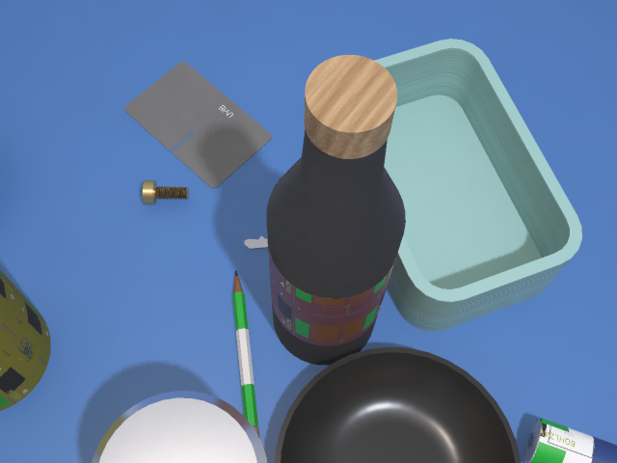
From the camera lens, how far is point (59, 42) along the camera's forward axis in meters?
0.545

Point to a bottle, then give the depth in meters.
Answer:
(335, 215), 0.304 meters

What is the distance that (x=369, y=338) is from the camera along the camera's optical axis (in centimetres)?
46.4

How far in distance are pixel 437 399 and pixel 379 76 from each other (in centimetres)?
23.4

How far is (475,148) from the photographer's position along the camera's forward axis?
20.25 inches

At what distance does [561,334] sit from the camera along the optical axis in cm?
46.8

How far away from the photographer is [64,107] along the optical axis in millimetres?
524

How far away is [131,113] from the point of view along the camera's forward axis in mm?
522

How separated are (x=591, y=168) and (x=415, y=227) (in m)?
0.124

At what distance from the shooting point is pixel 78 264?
1.573 feet

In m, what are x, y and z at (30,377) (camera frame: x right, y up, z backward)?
(-0.150, -0.079, -0.431)

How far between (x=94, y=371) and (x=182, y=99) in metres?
0.186

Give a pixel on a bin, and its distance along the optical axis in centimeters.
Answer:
(469, 191), 50.2 centimeters

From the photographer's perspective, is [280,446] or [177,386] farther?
[177,386]

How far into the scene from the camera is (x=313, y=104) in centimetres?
25.7

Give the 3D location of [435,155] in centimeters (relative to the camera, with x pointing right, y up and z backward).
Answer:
(8.1, 4.8, -51.1)

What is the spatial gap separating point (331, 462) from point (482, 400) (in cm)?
8.8

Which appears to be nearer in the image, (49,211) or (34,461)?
(34,461)

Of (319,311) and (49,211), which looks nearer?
(319,311)
